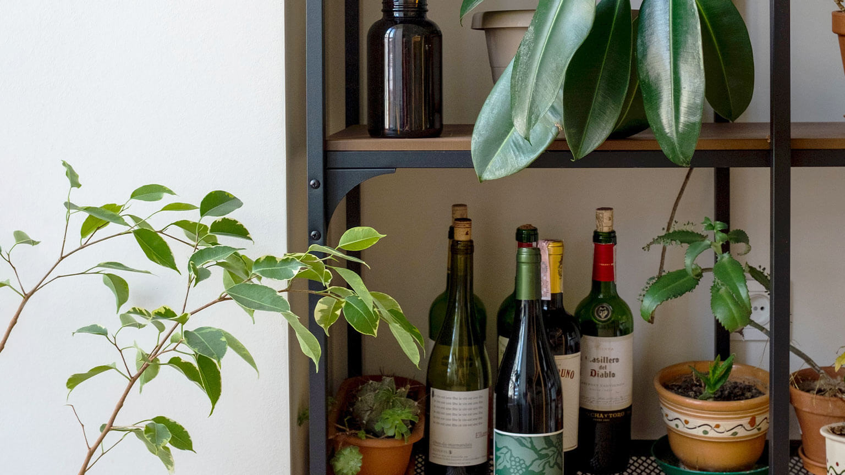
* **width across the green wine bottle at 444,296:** 0.2 ft.
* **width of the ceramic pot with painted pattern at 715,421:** 0.5 ft.
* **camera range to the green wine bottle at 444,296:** 4.7 ft.
